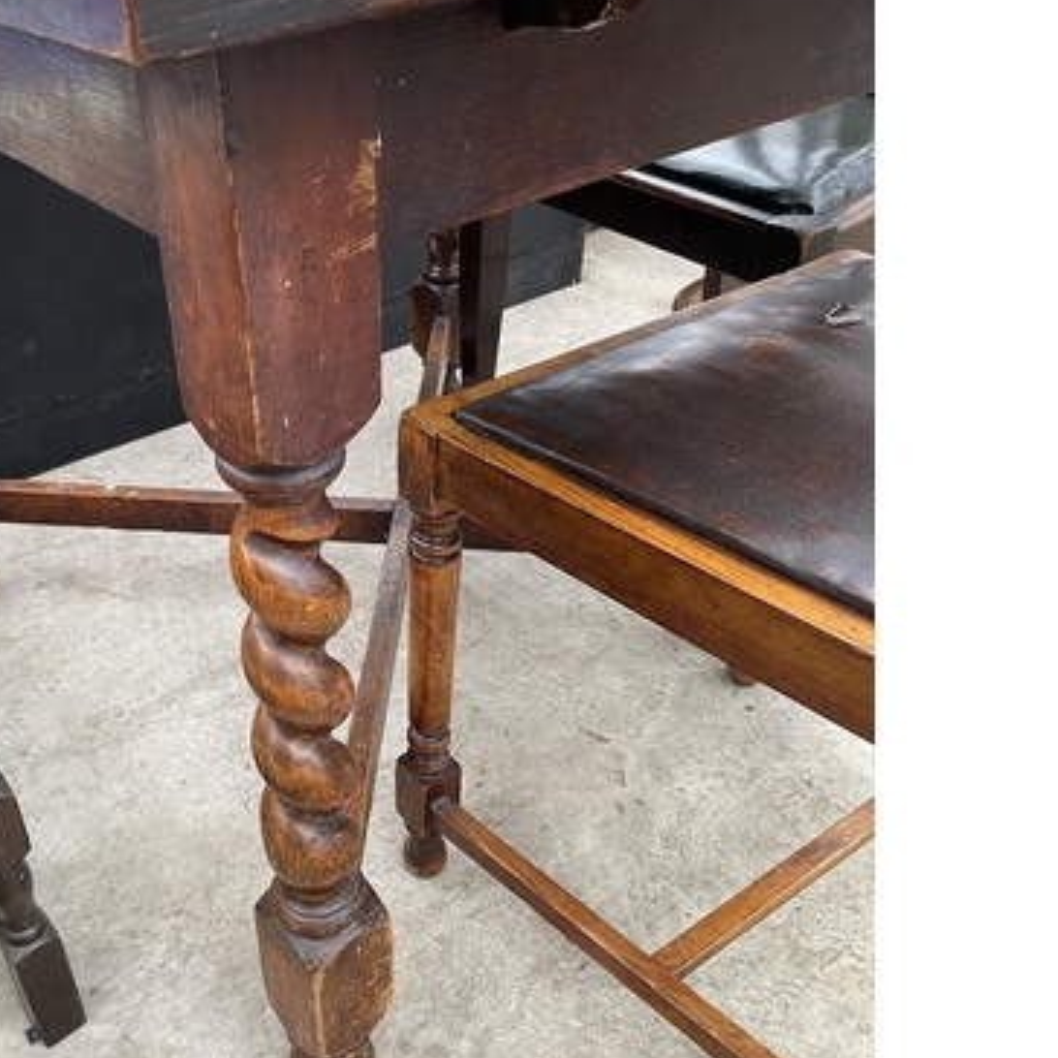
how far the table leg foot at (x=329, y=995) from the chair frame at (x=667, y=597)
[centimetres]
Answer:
34
